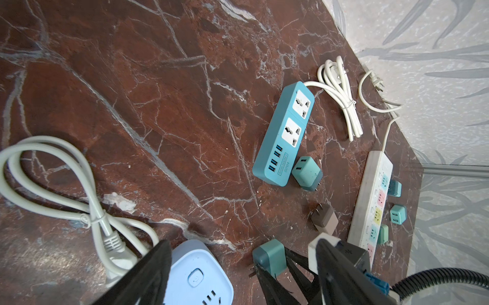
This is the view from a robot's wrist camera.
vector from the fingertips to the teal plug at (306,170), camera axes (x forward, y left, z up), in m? (0.201, -0.109, 0.020)
